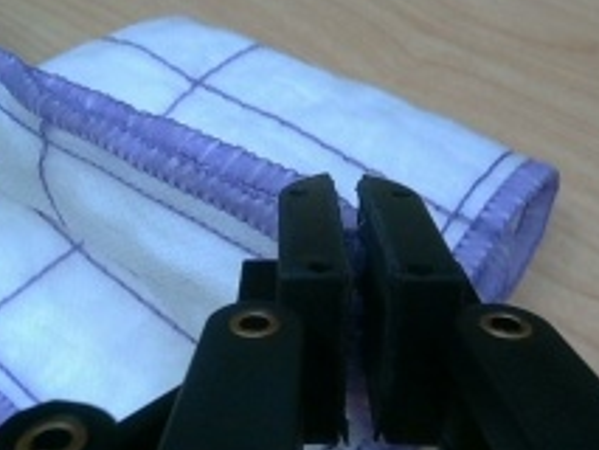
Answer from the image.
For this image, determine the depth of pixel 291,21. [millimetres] roughly 242 millimetres
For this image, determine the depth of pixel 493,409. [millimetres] roughly 62 millimetres
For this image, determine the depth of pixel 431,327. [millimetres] roughly 76 millimetres
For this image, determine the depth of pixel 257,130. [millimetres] roughly 166 millimetres
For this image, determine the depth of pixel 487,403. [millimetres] roughly 63 millimetres
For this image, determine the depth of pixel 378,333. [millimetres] roughly 81 millimetres
